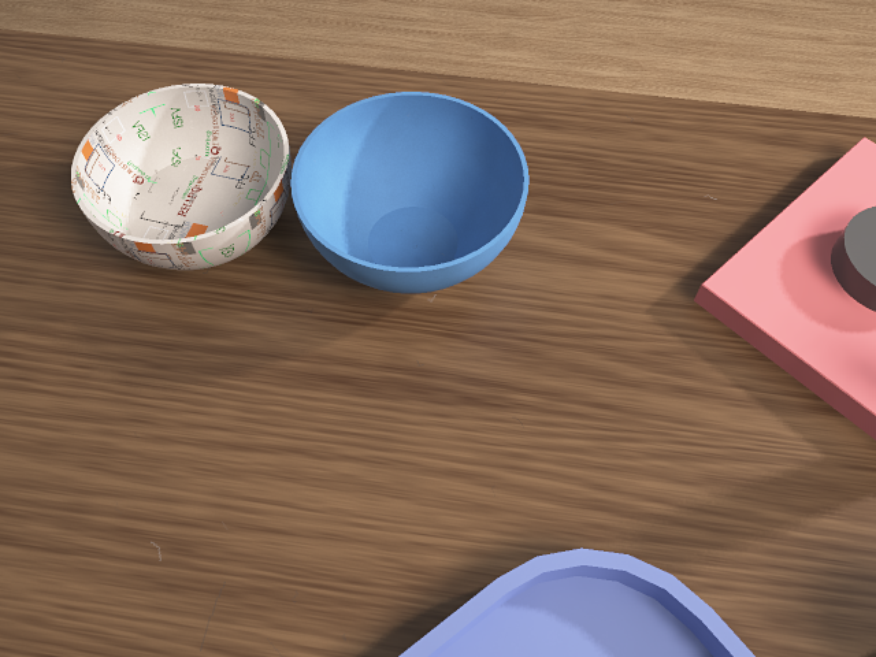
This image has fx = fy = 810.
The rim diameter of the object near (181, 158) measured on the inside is 9.1 cm.
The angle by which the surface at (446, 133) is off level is 69 degrees.
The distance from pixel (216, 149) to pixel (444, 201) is 11.8 cm.
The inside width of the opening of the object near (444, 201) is 9.7 cm.
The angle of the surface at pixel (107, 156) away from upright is 13 degrees.
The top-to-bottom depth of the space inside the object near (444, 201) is 4.7 cm.
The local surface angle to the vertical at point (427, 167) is 41 degrees.
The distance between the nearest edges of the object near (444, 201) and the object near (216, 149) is 0.5 cm.
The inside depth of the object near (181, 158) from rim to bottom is 3.4 cm.
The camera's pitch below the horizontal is 59 degrees.
